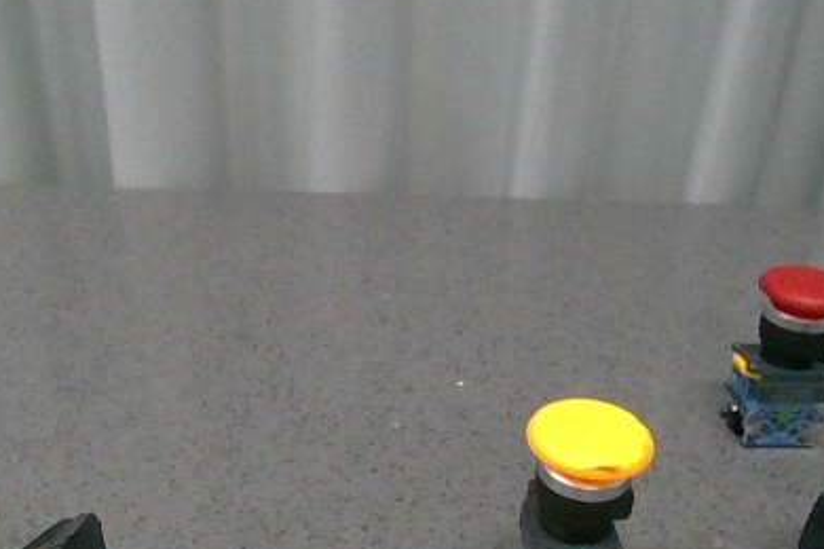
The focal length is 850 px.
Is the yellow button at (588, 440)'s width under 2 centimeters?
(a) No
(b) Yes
a
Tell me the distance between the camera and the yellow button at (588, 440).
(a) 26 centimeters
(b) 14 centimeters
a
